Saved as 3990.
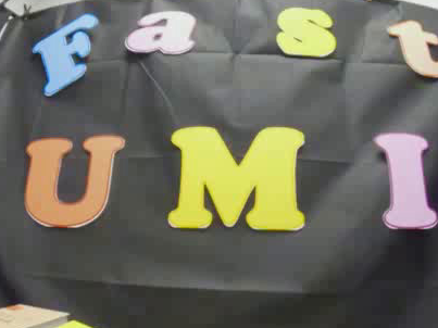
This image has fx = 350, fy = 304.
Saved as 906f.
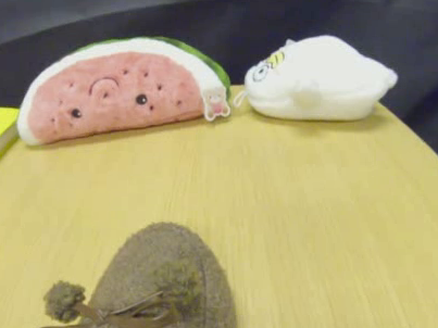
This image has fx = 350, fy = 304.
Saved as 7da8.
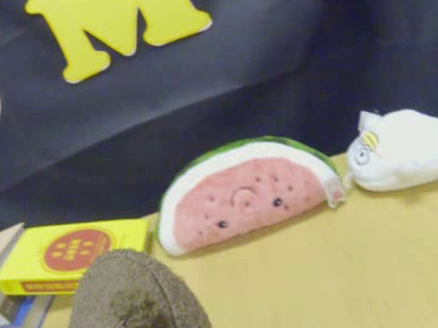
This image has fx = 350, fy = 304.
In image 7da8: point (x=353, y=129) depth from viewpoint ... 0.822m
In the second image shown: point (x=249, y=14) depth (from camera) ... 0.688m
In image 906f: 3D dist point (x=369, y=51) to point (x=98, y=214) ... 0.707m
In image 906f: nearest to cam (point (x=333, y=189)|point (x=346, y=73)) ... point (x=333, y=189)
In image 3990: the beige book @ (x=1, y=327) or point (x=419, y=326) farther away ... point (x=419, y=326)
